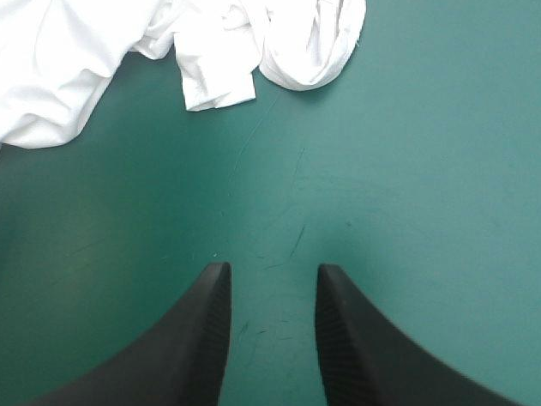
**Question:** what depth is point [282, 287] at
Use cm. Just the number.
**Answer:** 33.2

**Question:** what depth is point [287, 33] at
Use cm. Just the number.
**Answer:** 34.0

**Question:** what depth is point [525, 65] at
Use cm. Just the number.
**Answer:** 31.3

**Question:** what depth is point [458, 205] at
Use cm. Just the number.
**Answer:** 31.4

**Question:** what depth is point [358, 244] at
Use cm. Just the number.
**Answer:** 32.4

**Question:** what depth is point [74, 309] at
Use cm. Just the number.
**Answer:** 35.8

